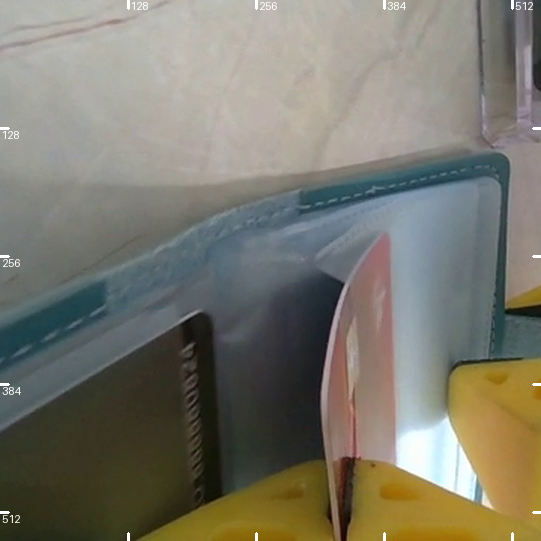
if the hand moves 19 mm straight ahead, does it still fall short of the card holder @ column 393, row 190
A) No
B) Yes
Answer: B
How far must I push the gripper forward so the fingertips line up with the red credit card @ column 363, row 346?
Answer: 20 mm
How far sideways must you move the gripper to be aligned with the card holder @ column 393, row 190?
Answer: right by 9 mm
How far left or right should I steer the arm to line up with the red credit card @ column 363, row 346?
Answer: right by 4 mm
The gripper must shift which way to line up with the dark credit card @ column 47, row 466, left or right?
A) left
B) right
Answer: A
